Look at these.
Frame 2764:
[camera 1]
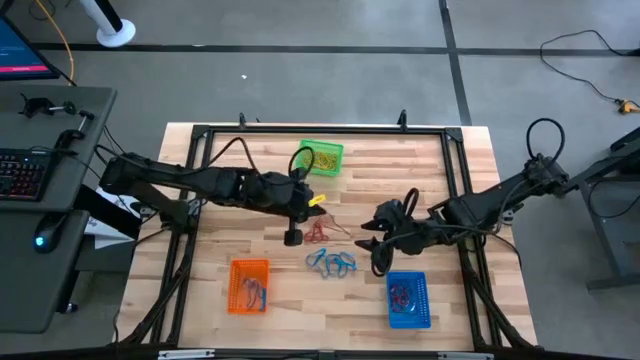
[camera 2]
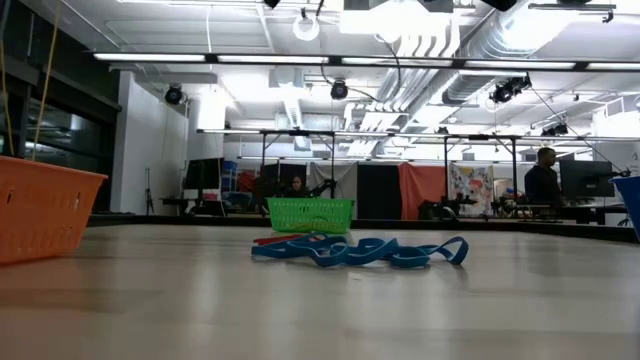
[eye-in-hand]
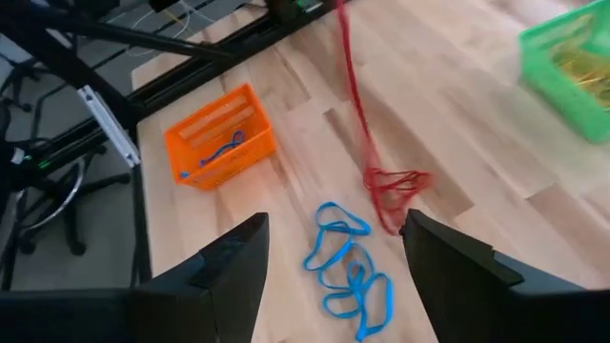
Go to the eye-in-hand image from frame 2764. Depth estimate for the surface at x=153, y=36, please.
20.1 inches

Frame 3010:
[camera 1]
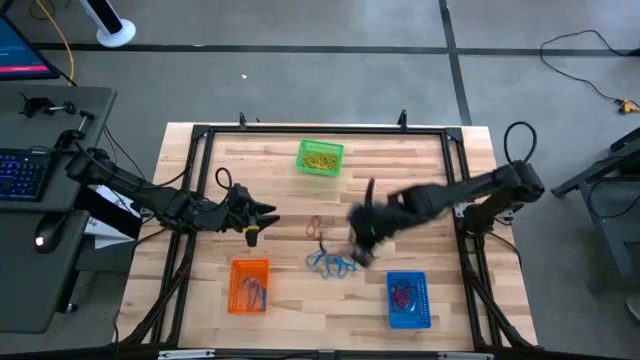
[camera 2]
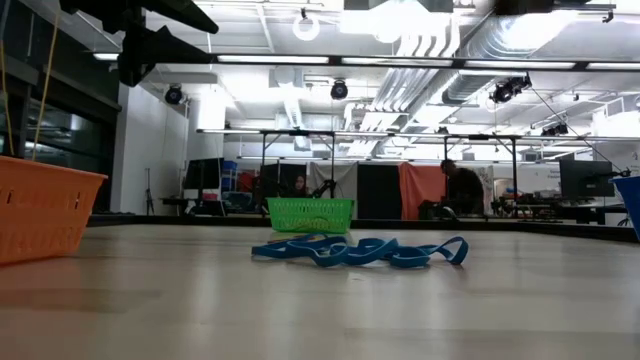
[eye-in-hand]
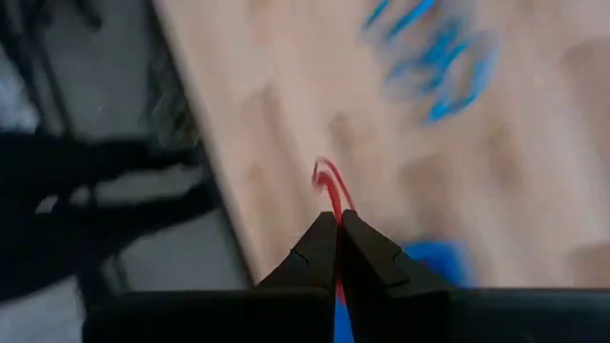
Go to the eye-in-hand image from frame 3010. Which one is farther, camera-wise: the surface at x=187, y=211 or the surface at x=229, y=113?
the surface at x=187, y=211

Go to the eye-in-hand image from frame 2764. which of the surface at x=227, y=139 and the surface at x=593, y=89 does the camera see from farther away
the surface at x=227, y=139

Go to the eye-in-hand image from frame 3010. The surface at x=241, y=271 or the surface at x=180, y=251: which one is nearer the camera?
the surface at x=241, y=271

